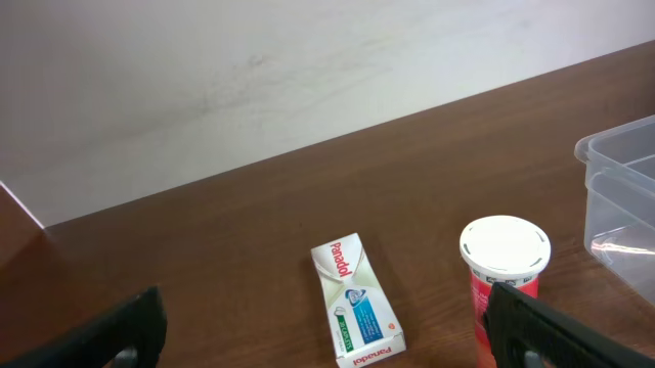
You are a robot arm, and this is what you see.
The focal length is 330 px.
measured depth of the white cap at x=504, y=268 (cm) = 13.4
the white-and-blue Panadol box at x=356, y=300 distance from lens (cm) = 26.9
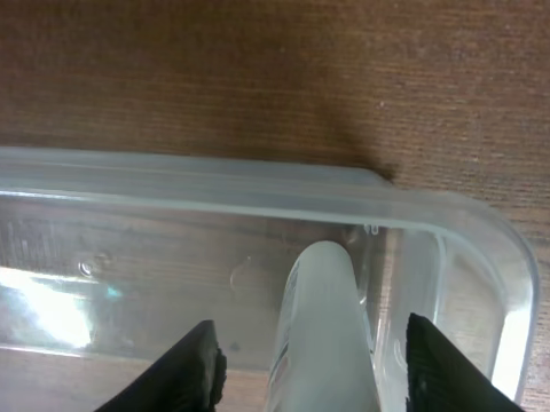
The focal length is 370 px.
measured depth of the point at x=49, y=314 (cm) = 21.0
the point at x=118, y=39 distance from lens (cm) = 16.8
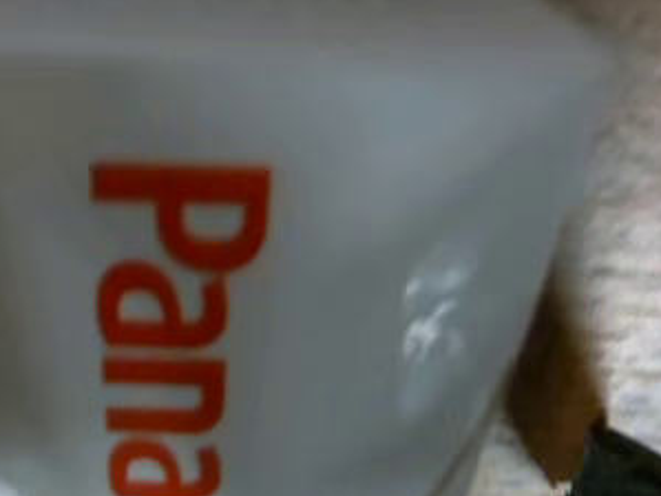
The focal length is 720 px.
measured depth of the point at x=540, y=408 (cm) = 10.0
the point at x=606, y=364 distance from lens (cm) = 9.7
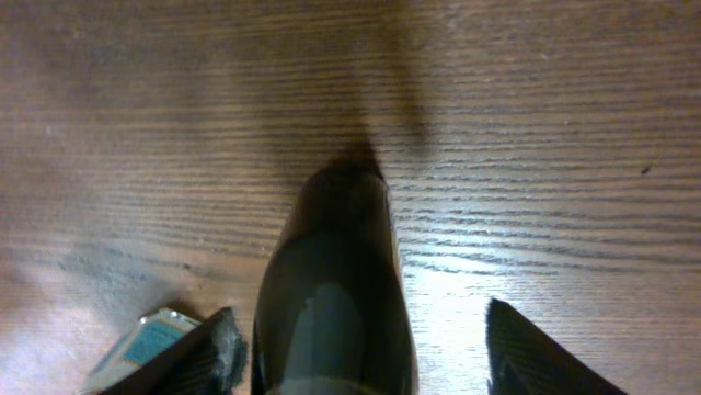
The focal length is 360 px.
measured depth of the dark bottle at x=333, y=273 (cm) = 6.7
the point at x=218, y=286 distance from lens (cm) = 15.2
